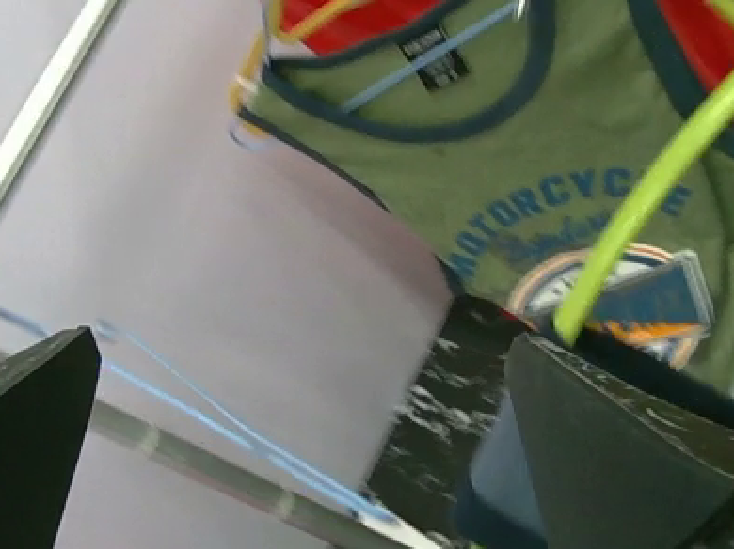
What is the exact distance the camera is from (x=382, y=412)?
89.6cm

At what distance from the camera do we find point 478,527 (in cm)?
25.1

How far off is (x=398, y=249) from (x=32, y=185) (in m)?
0.416

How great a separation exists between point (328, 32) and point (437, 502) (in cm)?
49.4

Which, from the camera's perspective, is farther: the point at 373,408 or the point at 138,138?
the point at 373,408

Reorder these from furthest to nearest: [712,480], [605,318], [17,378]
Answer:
[605,318]
[17,378]
[712,480]

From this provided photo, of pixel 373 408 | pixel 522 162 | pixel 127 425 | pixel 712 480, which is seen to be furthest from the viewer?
pixel 373 408

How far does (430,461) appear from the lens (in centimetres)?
82.7

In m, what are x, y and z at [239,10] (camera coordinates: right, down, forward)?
(-0.131, -0.272, 0.738)

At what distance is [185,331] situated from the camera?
746mm

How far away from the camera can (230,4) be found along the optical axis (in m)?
0.731

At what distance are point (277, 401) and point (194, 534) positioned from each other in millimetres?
166

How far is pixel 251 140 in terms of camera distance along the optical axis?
29.97 inches

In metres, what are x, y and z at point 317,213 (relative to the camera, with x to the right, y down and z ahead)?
(-0.056, -0.068, 0.814)

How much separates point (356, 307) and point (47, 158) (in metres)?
0.377

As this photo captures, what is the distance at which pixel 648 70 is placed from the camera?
0.480 meters

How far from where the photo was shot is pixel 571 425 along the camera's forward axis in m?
0.117

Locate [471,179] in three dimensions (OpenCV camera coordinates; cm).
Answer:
(8.4, -7.8, 60.5)

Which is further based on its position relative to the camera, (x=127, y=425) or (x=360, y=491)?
(x=360, y=491)

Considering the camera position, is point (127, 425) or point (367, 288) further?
point (367, 288)

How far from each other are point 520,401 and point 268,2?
0.451 meters

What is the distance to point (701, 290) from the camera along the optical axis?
56.7cm

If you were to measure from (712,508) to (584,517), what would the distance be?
0.120ft
